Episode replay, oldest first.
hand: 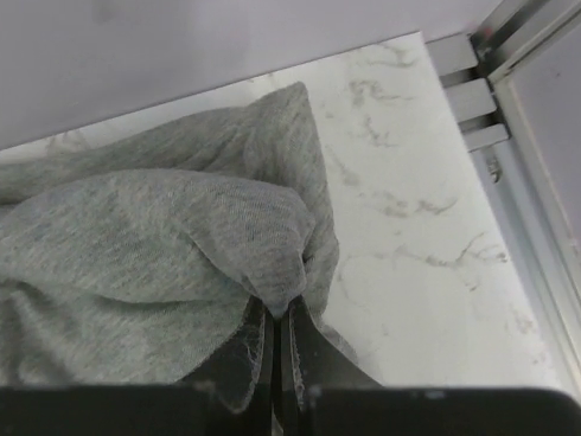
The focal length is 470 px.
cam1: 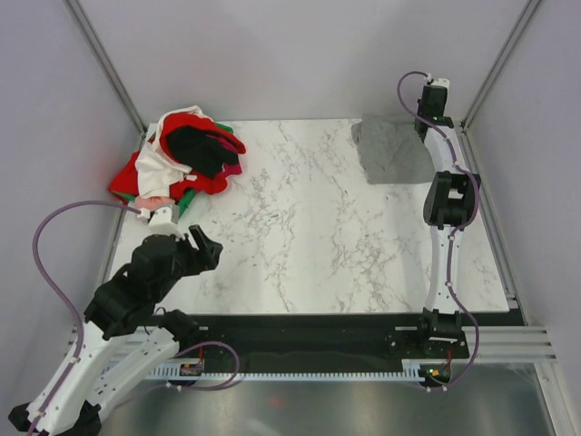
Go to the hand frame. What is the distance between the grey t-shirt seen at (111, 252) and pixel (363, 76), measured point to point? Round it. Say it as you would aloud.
sixteen centimetres
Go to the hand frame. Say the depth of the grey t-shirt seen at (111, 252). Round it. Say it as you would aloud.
eighteen centimetres
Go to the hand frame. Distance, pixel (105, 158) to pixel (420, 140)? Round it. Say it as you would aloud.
sixteen centimetres
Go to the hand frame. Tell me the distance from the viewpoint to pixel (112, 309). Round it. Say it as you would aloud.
nineteen centimetres
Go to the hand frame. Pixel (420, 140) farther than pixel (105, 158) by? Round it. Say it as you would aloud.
four centimetres
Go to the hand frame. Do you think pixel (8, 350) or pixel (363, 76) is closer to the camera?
pixel (8, 350)
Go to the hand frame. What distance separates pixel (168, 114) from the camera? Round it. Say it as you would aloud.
twenty-three centimetres
